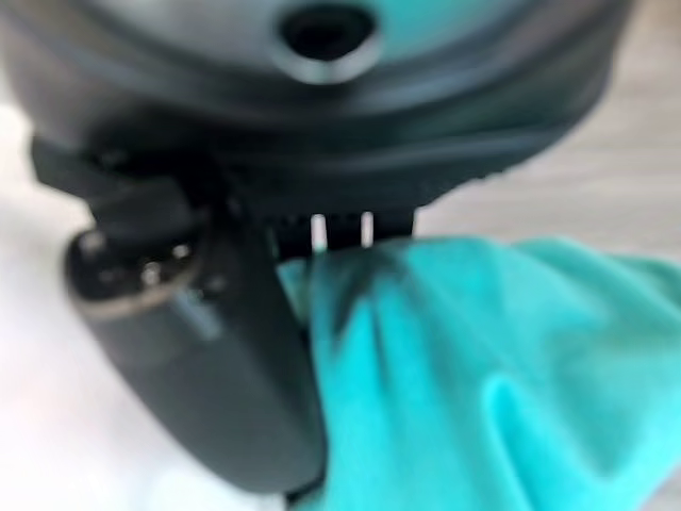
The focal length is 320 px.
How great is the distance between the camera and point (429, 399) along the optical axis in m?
0.07

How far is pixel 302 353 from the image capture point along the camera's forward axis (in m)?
0.06

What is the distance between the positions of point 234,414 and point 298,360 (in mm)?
13

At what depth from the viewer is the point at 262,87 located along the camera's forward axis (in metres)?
0.04

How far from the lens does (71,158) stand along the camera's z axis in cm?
5.1

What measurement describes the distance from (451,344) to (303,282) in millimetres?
37

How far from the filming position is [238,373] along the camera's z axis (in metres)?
0.05

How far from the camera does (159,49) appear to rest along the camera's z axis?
3.9cm

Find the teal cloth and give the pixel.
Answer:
[478,373]

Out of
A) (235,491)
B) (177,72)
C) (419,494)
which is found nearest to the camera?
(177,72)

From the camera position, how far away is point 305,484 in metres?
0.07

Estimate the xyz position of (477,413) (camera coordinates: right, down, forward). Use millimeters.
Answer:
(27, 29, 63)

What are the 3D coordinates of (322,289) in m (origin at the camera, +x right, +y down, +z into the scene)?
(-0.004, 0.005, 0.077)

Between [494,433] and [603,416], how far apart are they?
23 millimetres

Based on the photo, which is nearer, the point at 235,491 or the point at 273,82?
the point at 273,82

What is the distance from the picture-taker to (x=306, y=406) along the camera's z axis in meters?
0.06

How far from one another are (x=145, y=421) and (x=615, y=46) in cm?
22.5

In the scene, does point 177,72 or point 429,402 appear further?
point 429,402
